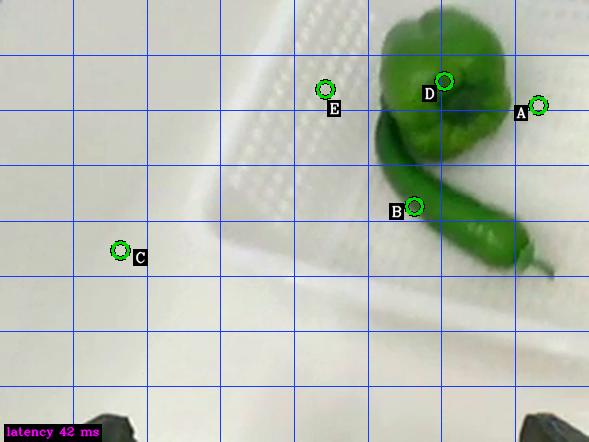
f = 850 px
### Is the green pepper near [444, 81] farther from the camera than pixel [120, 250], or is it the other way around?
pixel [120, 250]

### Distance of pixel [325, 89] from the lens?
approximately 537 millimeters

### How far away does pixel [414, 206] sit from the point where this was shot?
approximately 506 millimeters

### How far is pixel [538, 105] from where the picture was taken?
approximately 538 millimeters

